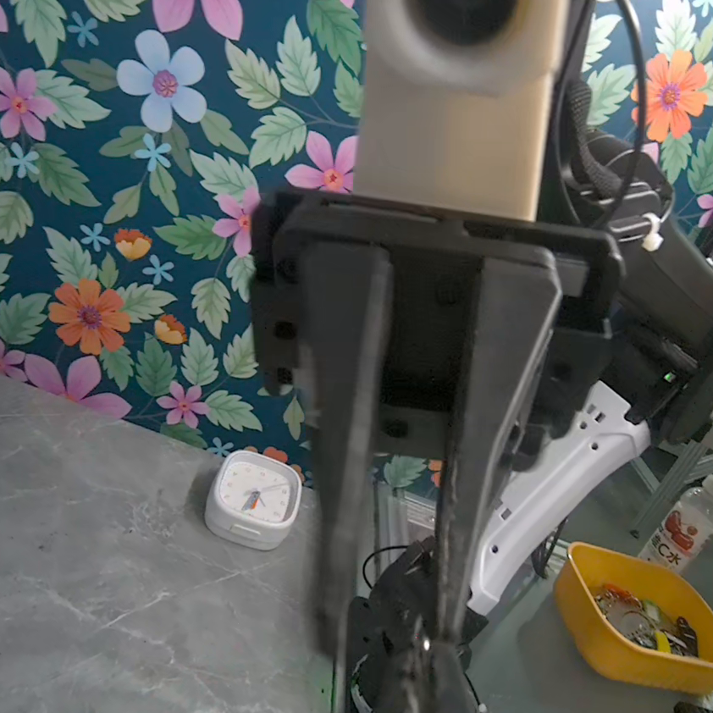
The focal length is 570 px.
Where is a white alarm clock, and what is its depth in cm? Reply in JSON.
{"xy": [255, 499], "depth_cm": 59.5}
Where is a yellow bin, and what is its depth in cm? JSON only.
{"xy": [616, 657], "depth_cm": 65.6}
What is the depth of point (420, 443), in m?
0.178
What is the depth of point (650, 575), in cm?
82.4
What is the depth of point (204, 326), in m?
0.692
